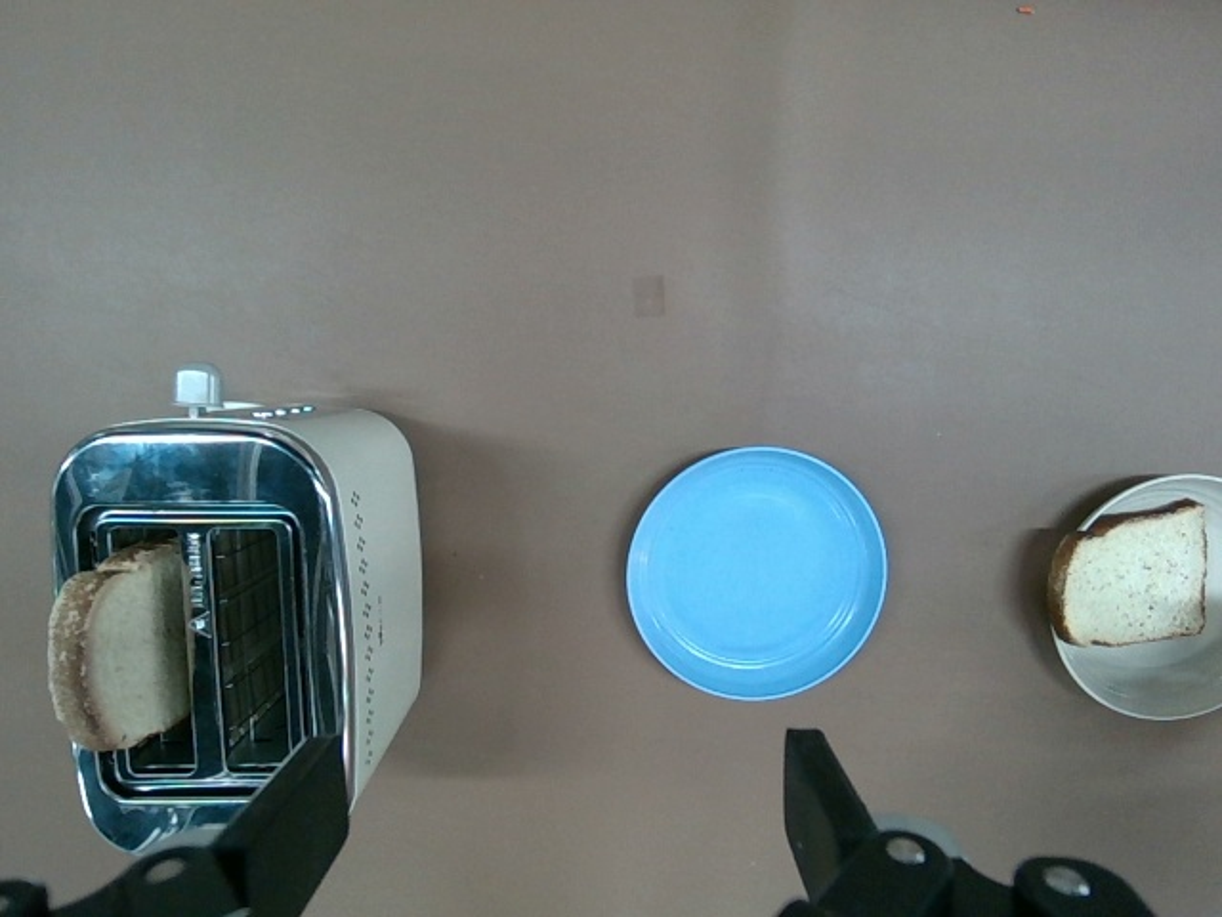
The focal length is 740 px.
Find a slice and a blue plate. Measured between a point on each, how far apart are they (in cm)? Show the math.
Slice: pixel (1127, 583), depth ≈ 55.7 cm
Blue plate: pixel (757, 554), depth ≈ 57.5 cm
Gap in the image plane ≈ 28.0 cm
Depth gap = 57.5 - 55.7 = 1.8 cm
Distance = √(gap in the image plane² + depth gap²) = √(28.0² + 1.8²) = 28.1 cm
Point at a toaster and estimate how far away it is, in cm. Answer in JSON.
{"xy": [287, 505], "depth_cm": 38.4}
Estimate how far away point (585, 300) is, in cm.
55.2
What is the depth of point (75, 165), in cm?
52.9
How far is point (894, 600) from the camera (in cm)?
58.9
